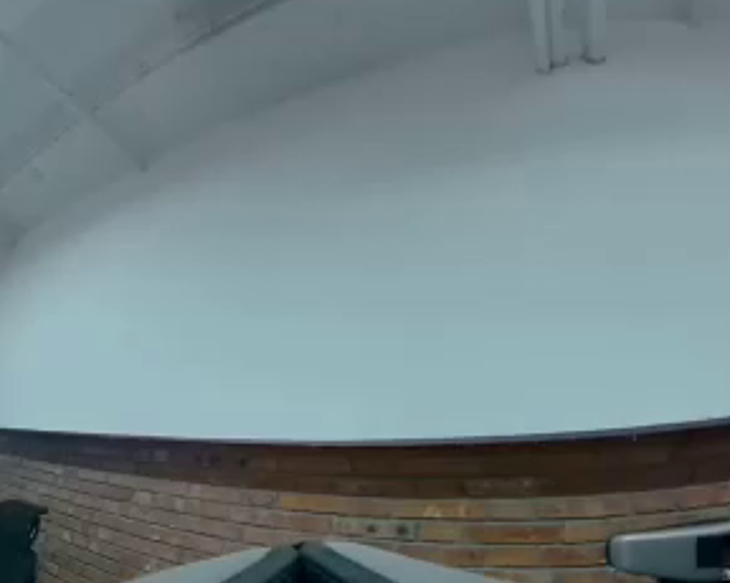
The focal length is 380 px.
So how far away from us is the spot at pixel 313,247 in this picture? 134 centimeters
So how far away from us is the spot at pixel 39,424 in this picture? 136 centimeters
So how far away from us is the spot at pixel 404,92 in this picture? 166 centimeters
